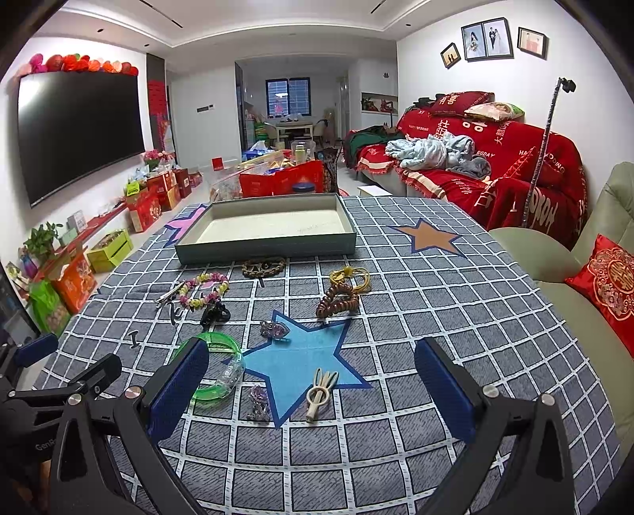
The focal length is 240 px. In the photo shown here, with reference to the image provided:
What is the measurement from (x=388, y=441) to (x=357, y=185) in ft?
9.198

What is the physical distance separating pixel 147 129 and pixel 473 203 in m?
3.732

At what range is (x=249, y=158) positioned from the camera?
4.008 feet

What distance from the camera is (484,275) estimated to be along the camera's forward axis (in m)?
0.315

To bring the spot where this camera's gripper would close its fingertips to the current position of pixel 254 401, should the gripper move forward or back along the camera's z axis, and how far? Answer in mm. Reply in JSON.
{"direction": "forward", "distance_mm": 45}

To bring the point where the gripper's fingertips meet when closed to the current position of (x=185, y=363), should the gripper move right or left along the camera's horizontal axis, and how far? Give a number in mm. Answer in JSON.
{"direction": "left", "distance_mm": 50}

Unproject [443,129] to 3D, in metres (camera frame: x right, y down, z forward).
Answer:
(1.258, -1.333, 1.765)

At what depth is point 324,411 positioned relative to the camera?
178 mm

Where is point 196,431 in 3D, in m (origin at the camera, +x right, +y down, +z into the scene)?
(-0.096, 0.135, 0.157)

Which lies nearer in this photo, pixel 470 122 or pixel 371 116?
pixel 470 122

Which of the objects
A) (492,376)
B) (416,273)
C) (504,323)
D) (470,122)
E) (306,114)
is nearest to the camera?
(492,376)

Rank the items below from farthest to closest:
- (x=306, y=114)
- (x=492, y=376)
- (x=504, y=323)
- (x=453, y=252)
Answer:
1. (x=306, y=114)
2. (x=453, y=252)
3. (x=504, y=323)
4. (x=492, y=376)

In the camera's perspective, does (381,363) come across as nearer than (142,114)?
Yes

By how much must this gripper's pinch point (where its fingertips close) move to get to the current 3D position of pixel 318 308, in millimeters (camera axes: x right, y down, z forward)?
(8, 5, 141)

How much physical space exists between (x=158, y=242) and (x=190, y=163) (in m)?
4.773

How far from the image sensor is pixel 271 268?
354 mm

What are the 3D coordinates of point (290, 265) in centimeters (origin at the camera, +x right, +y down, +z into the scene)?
(-2.9, -0.8, 35.8)

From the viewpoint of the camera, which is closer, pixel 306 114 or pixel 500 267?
pixel 500 267

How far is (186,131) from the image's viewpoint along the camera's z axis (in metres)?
3.823

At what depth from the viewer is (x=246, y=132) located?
4.787 metres

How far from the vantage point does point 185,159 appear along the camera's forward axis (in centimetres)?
410.3

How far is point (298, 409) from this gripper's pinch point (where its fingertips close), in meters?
0.094

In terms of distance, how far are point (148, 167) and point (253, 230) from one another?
295.2 cm

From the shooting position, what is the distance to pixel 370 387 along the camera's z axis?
194mm

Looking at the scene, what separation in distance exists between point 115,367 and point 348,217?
0.394m

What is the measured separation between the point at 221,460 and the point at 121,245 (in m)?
2.014

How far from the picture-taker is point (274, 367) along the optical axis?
0.217 metres
